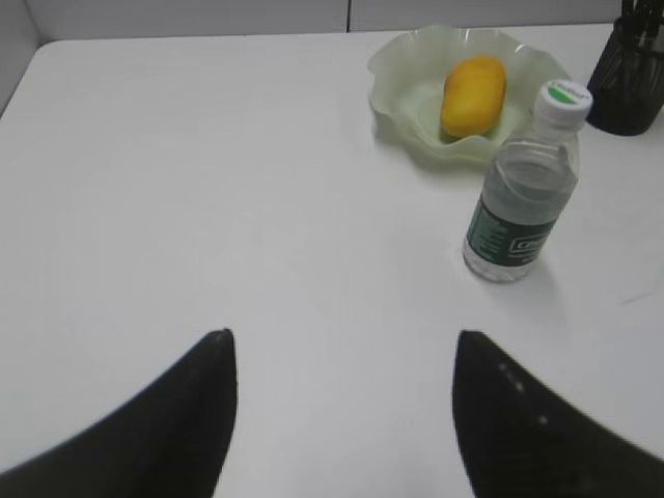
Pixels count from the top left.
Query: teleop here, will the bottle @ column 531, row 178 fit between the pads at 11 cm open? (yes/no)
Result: yes
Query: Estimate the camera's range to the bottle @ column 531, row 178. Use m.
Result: 0.341 m from the camera.
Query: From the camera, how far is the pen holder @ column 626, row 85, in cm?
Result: Looks like 52.0 cm.
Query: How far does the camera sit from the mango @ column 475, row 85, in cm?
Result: About 52.1 cm from the camera.
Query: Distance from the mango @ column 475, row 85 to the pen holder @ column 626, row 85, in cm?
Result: That's roughly 15.1 cm.
